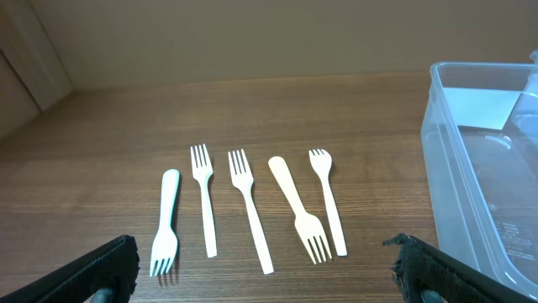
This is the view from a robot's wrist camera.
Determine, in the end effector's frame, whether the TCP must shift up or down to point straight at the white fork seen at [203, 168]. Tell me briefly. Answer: It's down in the gripper's frame.
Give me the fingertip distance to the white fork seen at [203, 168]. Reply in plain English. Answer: Straight-line range from the fingertips to the white fork seen at [203, 168]: 0.294 m.
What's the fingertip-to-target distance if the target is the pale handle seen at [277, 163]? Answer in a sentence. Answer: Right now, the pale handle seen at [277, 163] is 0.276 m from the gripper tips.
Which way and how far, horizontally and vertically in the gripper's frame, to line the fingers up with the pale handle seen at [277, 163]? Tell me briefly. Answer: Move 0.011 m to the right and 0.105 m down.
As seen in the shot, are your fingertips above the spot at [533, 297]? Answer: Yes.
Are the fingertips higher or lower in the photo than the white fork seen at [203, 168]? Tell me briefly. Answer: In the photo, the fingertips appear lower than the white fork seen at [203, 168].
